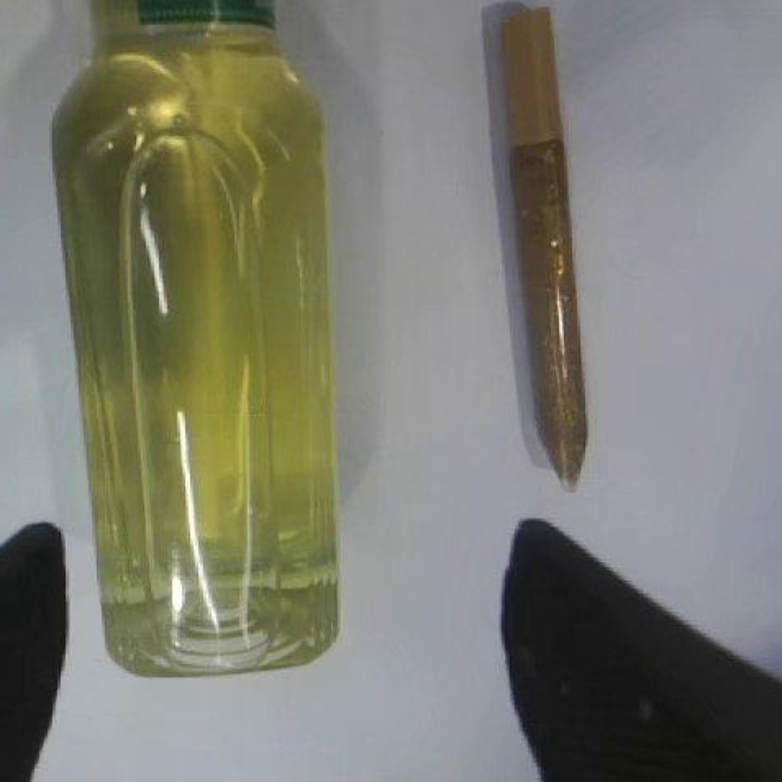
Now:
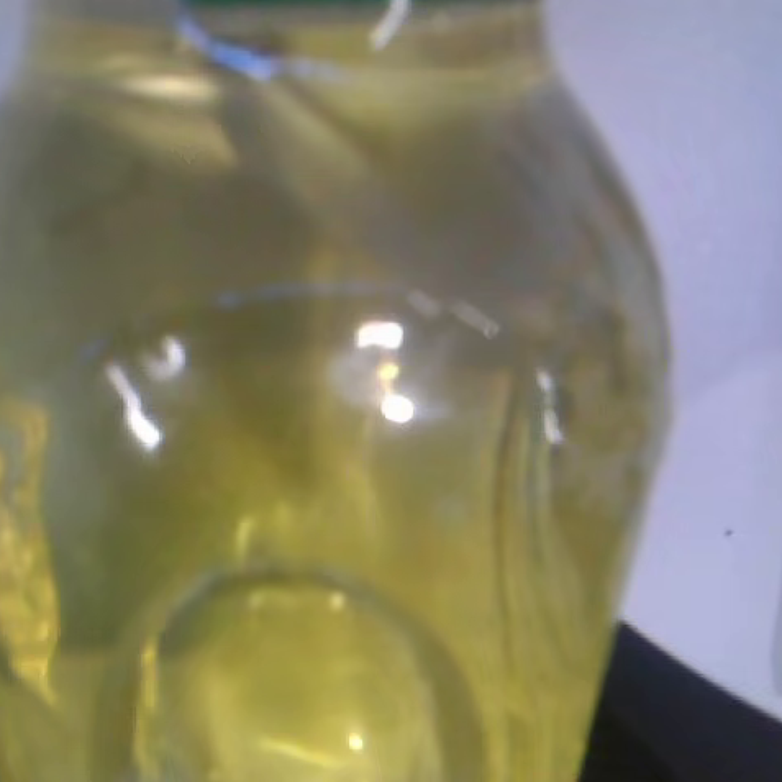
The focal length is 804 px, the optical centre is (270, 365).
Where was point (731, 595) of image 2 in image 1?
[486, 387]
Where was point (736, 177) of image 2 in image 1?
[436, 139]
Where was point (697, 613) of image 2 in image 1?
[469, 400]
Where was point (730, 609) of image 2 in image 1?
[487, 396]
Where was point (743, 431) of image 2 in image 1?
[469, 279]
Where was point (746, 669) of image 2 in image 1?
[507, 442]
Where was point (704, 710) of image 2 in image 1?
on the gripper
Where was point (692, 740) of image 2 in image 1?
on the gripper
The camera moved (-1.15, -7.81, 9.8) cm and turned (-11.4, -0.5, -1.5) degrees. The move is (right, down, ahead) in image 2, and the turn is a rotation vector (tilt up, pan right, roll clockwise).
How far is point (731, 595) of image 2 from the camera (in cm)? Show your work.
In image 1: (486, 387)
Lens distortion: small
Corrected for the turn = (486, 387) rotated by (11.4, 0.5, 1.5) degrees = (498, 231)
Shift in y = 231 - 595 = -364 px
Pixels from centre = 231 - 365 = -134 px
Depth = (focal length * move down - pixels from centre * move ahead) / shift = (804 * (-7.81) - (-134) * 9.8) / (-364) = (-6279.24 - (-1313.2)) / (-364) = -4966.04 / (-364) = 13.6 cm
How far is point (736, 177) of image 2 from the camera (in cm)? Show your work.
In image 1: (436, 139)
Lens distortion: small
Corrected for the turn = (436, 139) rotated by (11.4, 0.5, 1.5) degrees = (466, -42)
Shift in x = 466 - 736 = -270 px
Pixels from centre = 466 - 270 = 196 px
Depth = (focal length * move right - pixels from centre * move ahead) / shift = (804 * (-1.15) - 196 * 9.8) / (-270) = (-924.6 - 1920.8) / (-270) = -2845.4 / (-270) = 10.5 cm
